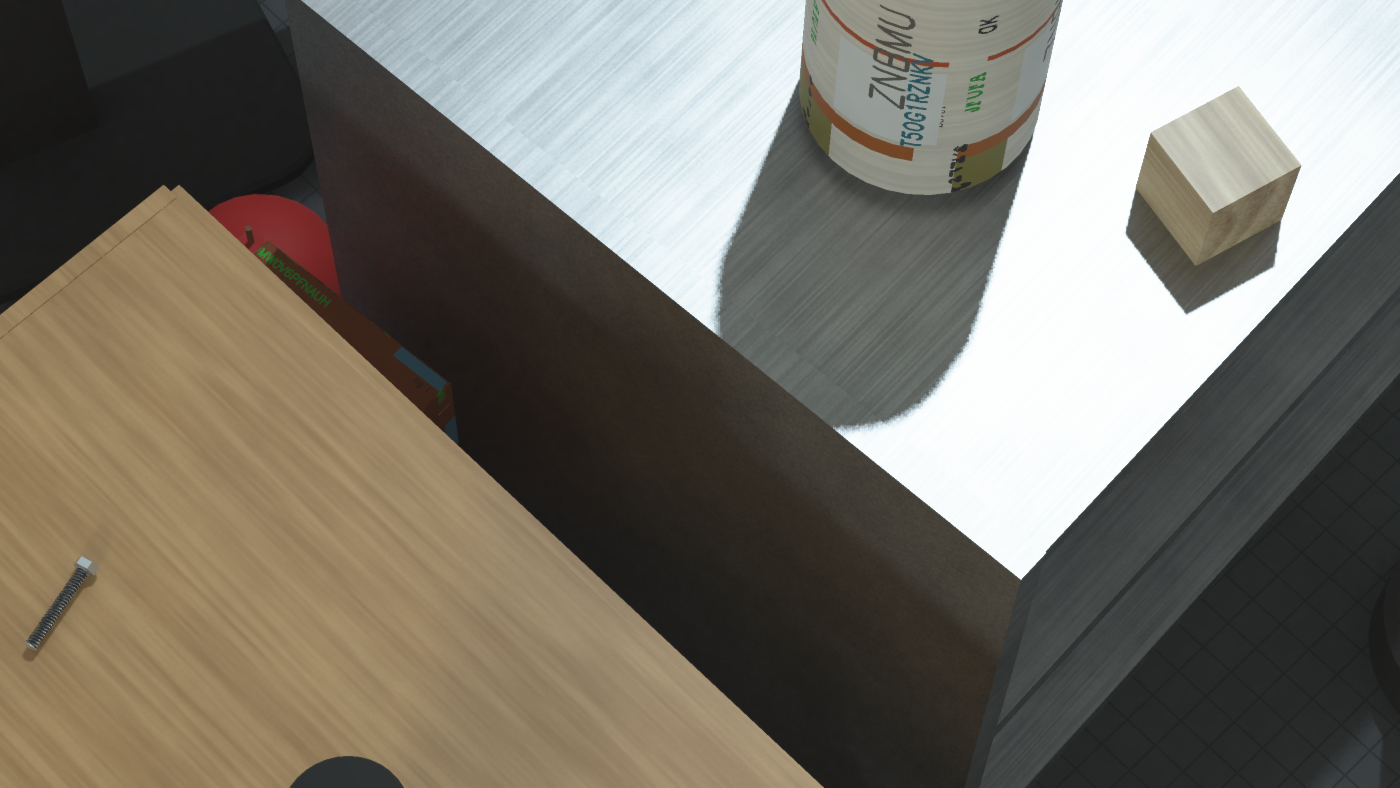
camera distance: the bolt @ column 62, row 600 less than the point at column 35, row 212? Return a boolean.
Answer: true
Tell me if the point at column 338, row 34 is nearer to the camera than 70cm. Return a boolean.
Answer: false
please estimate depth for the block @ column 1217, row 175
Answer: 89.1cm or so.
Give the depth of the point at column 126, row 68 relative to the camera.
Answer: Looks like 127.4cm.
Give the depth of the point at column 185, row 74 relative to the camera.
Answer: It's about 127.3cm away.
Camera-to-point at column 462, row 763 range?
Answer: Around 86.1cm.
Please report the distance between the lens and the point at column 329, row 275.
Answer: I'd estimate 118.8cm.
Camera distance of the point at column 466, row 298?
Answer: 103.6cm from the camera.
